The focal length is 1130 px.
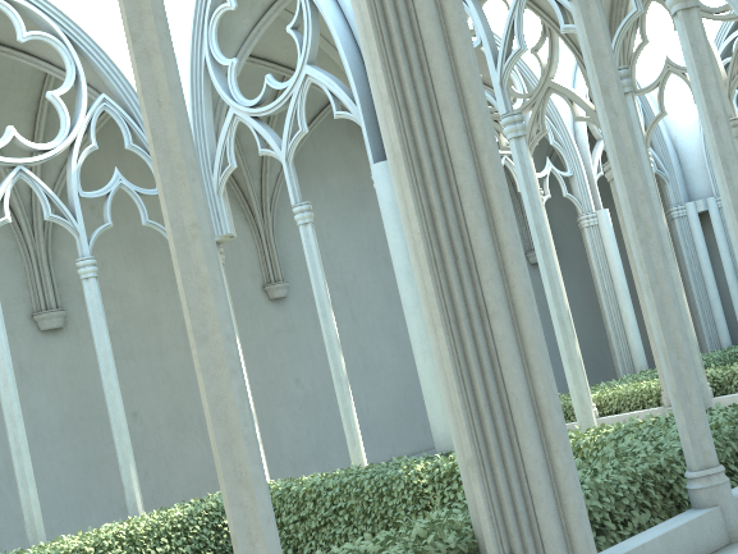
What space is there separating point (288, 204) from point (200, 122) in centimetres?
744

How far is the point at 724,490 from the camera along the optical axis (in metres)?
6.65

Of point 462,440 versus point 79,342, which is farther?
point 79,342

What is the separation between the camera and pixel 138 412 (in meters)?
18.8

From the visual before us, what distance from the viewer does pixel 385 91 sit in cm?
559

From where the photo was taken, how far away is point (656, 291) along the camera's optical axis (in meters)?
6.81

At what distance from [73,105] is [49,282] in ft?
9.17

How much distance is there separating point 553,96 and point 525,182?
11.9 m

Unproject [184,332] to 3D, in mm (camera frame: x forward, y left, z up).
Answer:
(19726, 3163, -944)

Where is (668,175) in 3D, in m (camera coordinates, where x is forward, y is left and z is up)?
(23.75, -6.35, 2.14)

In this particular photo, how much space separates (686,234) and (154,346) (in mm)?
11358

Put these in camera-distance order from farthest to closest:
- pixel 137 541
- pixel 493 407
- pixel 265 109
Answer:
pixel 265 109, pixel 137 541, pixel 493 407

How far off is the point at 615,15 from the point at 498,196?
10775 mm

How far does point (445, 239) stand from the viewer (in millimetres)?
5511

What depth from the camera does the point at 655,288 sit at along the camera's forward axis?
681cm

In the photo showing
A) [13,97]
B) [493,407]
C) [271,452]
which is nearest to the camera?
[493,407]

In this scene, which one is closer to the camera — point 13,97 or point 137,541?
point 137,541

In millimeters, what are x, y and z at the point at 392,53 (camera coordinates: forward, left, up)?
(5624, -115, 1113)

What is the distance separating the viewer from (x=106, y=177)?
19.4 meters

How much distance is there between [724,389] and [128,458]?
8.19m

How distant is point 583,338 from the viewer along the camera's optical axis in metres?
27.5

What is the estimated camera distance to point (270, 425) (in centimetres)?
2050

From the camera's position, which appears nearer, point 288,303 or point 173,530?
point 173,530
